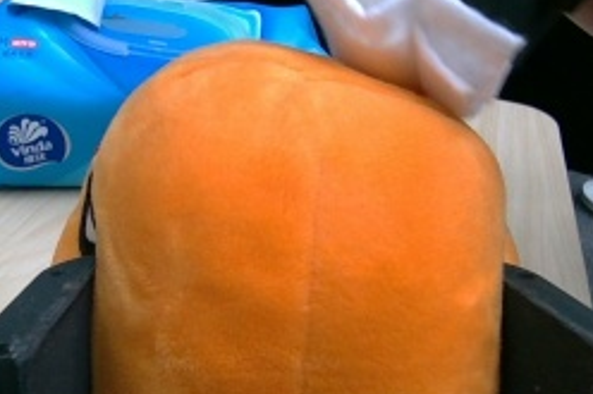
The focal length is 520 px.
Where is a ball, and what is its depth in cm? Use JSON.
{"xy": [300, 299], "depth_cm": 7.0}
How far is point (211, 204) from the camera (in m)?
0.071
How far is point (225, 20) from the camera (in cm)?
29.6
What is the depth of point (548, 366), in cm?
7.6
